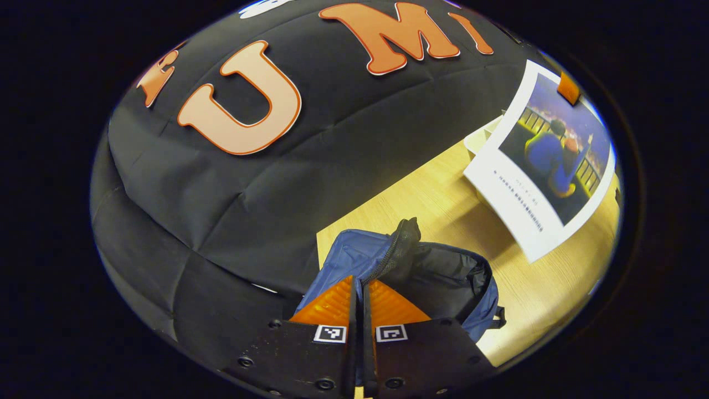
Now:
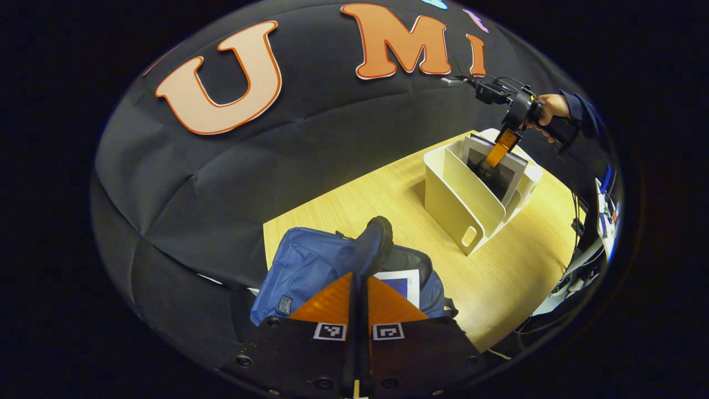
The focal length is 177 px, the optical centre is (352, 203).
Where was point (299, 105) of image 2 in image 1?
[325, 112]
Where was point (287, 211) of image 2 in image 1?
[339, 218]
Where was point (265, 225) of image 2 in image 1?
[318, 234]
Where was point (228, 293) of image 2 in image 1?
[281, 301]
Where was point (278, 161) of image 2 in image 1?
[320, 170]
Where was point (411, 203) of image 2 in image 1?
[464, 195]
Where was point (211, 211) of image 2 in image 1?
[262, 224]
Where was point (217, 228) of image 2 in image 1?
[270, 240]
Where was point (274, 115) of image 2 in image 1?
[304, 126]
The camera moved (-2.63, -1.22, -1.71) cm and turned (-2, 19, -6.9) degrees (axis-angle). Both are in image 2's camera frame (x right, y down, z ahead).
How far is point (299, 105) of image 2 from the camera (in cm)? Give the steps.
Same point in image 1: (325, 112)
Lens distortion: too large to triangulate
Estimated depth ≈ 35.5 cm
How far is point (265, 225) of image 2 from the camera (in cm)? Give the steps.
Same point in image 1: (318, 234)
Lens distortion: too large to triangulate
Estimated depth ≈ 63.5 cm
